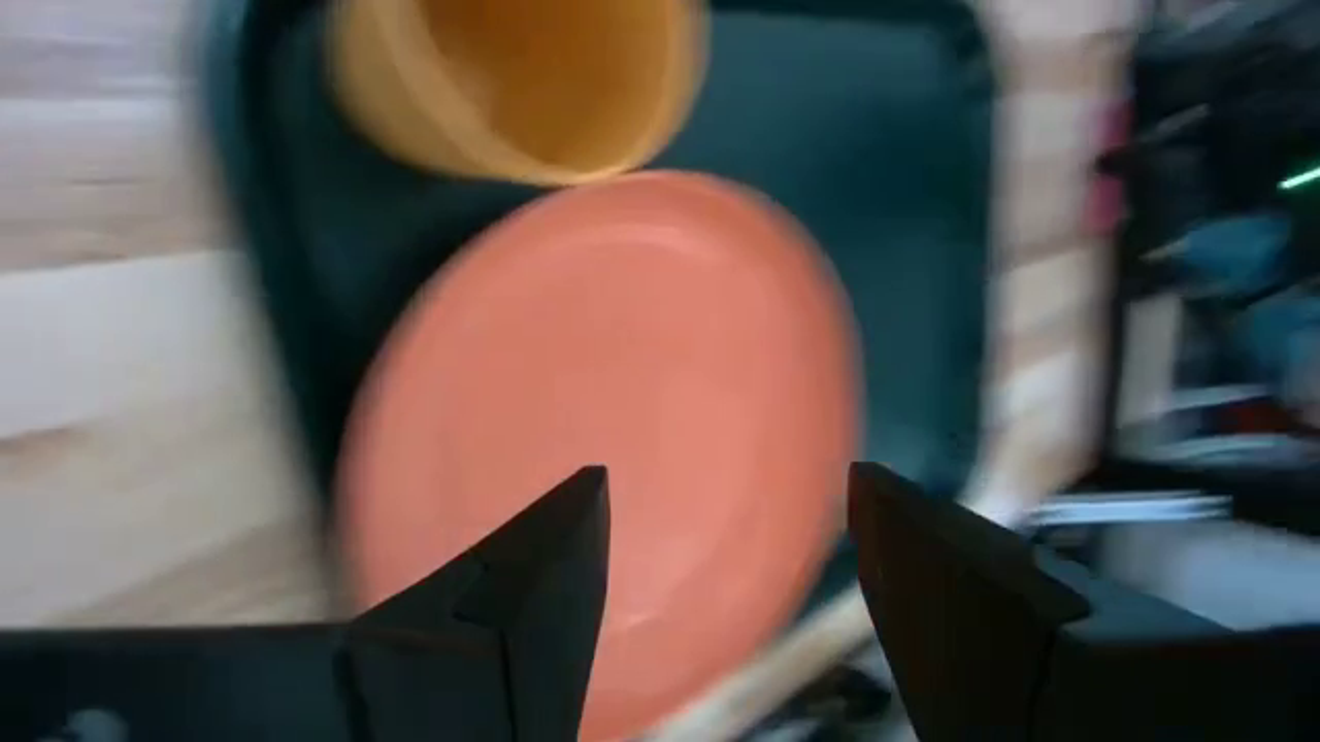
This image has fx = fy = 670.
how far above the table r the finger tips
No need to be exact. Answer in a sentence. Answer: The tool tip's height over the table is 0.18 m.
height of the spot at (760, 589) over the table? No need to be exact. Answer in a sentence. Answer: The spot at (760, 589) is 0.02 m above the table.
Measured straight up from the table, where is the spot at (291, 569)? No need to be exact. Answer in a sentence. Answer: Measured up from the table, the spot at (291, 569) is at 0.00 m.
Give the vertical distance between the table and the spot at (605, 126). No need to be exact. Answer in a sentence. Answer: The spot at (605, 126) is 0.09 m above the table.
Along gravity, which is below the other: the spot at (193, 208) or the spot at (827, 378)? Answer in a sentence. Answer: The one that's lower is the spot at (193, 208).
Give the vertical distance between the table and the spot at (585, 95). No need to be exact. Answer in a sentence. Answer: Measured up from the table, the spot at (585, 95) is at 0.07 m.
